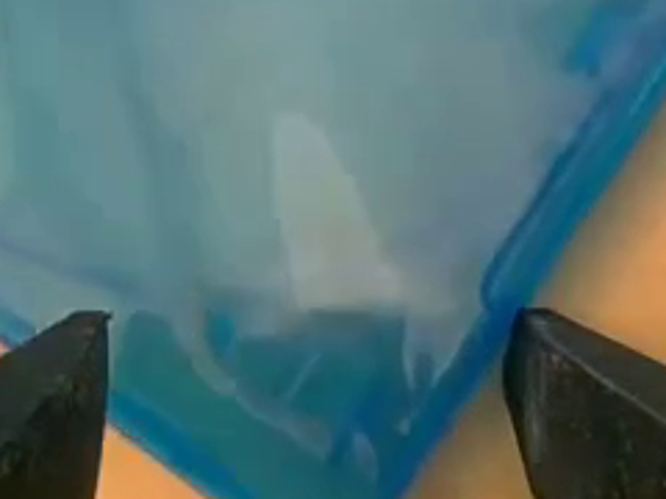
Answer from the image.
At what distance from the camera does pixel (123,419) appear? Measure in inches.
about 5.0 inches

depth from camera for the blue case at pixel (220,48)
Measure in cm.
about 12.5 centimetres

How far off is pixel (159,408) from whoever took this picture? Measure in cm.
about 12.5 centimetres

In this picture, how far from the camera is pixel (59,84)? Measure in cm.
about 13.0 centimetres

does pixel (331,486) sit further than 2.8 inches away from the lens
yep

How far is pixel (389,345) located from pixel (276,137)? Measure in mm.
about 32 millimetres

